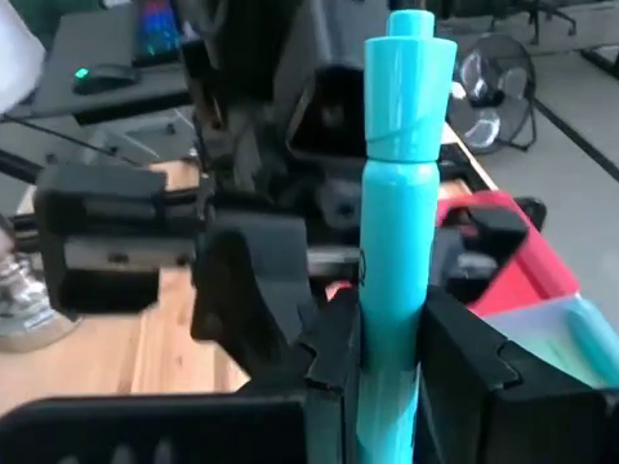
Q1. Estimate how far from the lens the light-blue marker at column 399, row 193 is. (in inches) Leave out the unit.
A1. 3.3

Q2. Find the distance between pixel column 530, row 357 and the camera. (in inches) Leave out the unit.
A2. 2.6

Q3. Is pixel column 602, row 156 located more distant from the camera compared to pixel column 338, row 279?
A3. Yes

Q4. what is distance of pixel column 19, row 393 to the camera
(in inches) Leave out the unit.
A4. 19.2

Q5. Depth comparison between pixel column 503, row 79 and pixel column 352, row 178: which is farther?
A5. pixel column 503, row 79

Q6. How far does pixel column 19, row 393 sit from the light-blue marker at column 399, row 193, in inches? Leave out the unit.
A6. 21.9

